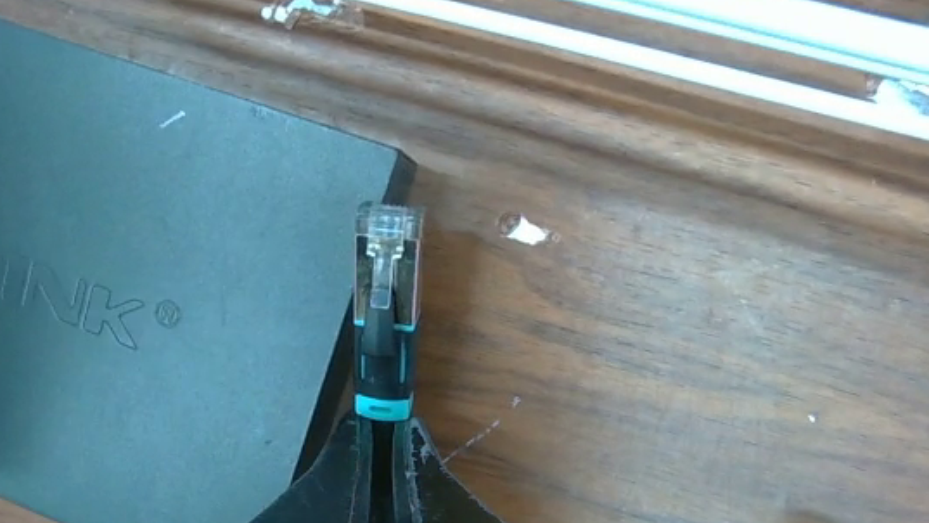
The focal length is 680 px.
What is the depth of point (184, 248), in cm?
13.5
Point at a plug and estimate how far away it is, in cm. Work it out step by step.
Position in the image: (390, 265)
Endpoints: (384, 421), (389, 205)
Span in the image = √((389 − 384)² + (421 − 205)²) = 216 px
True span ≈ 4.2 cm
Depth = focal length × true span / span in the image = 680 × 4.2 / 216 = 13.2 cm
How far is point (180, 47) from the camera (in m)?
0.155
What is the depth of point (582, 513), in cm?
15.4
